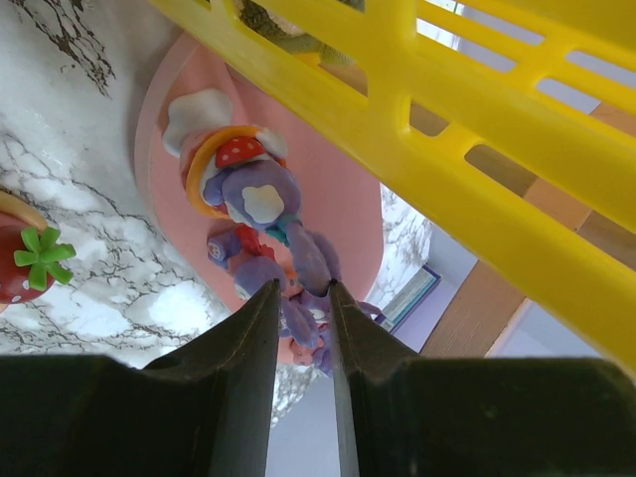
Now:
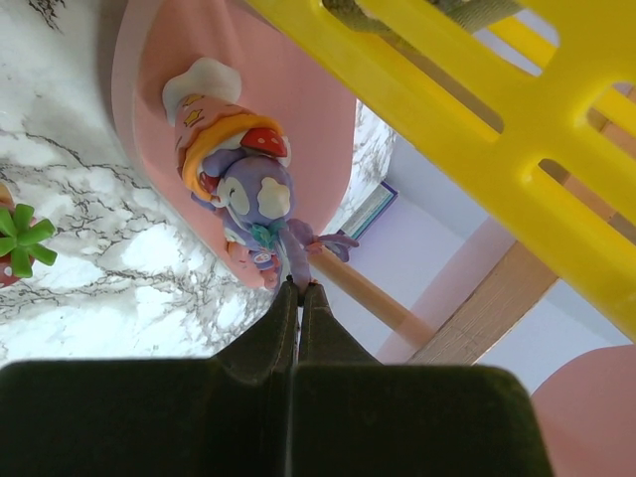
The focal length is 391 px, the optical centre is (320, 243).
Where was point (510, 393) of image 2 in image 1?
on the gripper
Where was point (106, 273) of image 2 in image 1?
[133, 326]
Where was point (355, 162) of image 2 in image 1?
[391, 241]
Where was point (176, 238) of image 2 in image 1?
[204, 298]
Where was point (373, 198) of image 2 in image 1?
[415, 282]
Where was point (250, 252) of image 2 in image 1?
hidden
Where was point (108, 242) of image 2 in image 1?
[137, 294]
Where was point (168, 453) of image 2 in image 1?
on the gripper
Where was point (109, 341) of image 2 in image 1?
hidden
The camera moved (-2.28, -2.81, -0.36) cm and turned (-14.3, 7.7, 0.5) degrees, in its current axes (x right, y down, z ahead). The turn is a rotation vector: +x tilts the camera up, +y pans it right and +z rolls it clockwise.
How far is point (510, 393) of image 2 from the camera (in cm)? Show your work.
Match in image 1: it moves with the camera, so can't triangulate
Estimated depth ≈ 3.2 cm
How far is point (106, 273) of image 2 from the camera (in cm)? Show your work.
Match in image 1: (133, 326)
Lens distortion: small
With the camera's turn undone = (133, 326) rotated by (14.3, -7.7, -0.5) degrees = (69, 232)
Parallax in y = 232 − 273 = -41 px
Pixels from centre = 232 − 243 = -11 px
Depth = (focal length × move down − pixels from centre × move ahead) ÷ parallax = (391 × (-2.81) − (-11) × (-0.36)) ÷ (-41) = (-1098.71 − 3.96) ÷ (-41) = -1102.67 ÷ (-41) = 26.9 cm
